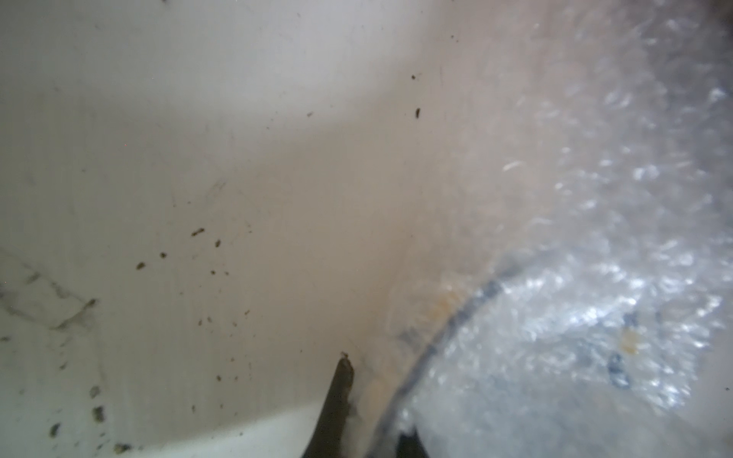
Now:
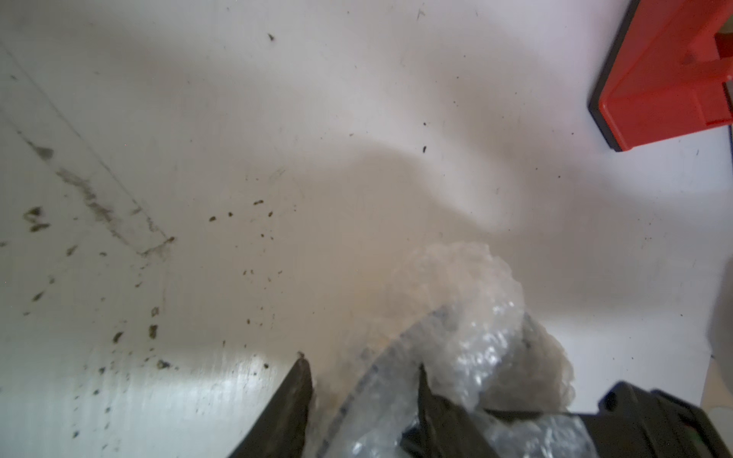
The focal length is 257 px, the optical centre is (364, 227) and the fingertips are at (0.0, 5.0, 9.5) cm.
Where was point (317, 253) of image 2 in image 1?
[292, 279]
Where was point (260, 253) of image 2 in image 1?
[215, 295]
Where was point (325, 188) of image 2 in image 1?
[286, 194]
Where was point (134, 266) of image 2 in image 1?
[51, 345]
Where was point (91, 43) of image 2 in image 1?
out of view
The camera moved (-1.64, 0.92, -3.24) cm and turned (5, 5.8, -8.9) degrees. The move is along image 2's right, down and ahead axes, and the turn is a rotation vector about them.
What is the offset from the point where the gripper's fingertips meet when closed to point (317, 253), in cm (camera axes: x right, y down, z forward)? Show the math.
Match in image 1: (292, 279)
Lens distortion: small
Without the rotation = (292, 279) rotated by (-5, -5.8, 8.9) degrees = (252, 290)
Disparity in x = 252 − 317 = -65 px
Pixels from centre = 252 − 364 = -112 px
Depth = (focal length × move right − pixels from centre × move ahead) ÷ disparity = (257 × (-1.64) − (-112) × (-3.24)) ÷ (-65) = (-421.48 − 362.88) ÷ (-65) = -784.36 ÷ (-65) = 12.1 cm
Right of the camera = (x − centre x) × depth ÷ focal length = (317 − 364) × 12.1 ÷ 257 = -2.2 cm
Down from the camera = (y − centre y) × depth ÷ focal length = (253 − 227) × 12.1 ÷ 257 = 1.2 cm
From the fingertips = (right, down, depth) − fingertips = (-2.2, 1.2, 12.1) − (0.0, 5.0, 9.5) = (-2.2, -3.8, 2.6) cm
Between the fingers? no
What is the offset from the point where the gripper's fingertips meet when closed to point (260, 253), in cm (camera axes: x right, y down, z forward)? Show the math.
Match in image 1: (215, 295)
Lens distortion: small
Without the rotation = (215, 295) rotated by (-5, -5.8, 8.9) degrees = (162, 297)
Disparity in x = 162 − 260 = -98 px
Pixels from centre = 162 − 364 = -202 px
Depth = (focal length × move right − pixels from centre × move ahead) ÷ disparity = (257 × (-1.64) − (-202) × (-3.24)) ÷ (-98) = (-421.48 − 654.48) ÷ (-98) = -1075.96 ÷ (-98) = 11.0 cm
Right of the camera = (x − centre x) × depth ÷ focal length = (260 − 364) × 11.0 ÷ 257 = -4.5 cm
Down from the camera = (y − centre y) × depth ÷ focal length = (253 − 227) × 11.0 ÷ 257 = 1.1 cm
From the fingertips = (right, down, depth) − fingertips = (-4.5, 1.1, 11.0) − (0.0, 5.0, 9.5) = (-4.5, -3.9, 1.5) cm
Between the fingers? no
